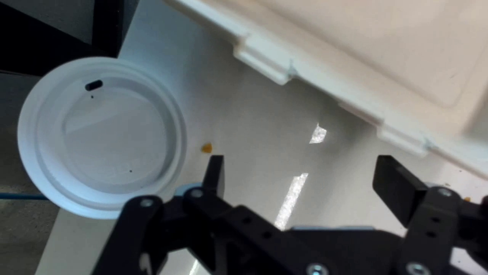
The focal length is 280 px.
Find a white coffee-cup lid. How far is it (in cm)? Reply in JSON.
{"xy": [114, 131], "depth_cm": 17.7}
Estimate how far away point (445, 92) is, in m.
0.194
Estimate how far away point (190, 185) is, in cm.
12.0
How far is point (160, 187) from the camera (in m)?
0.176
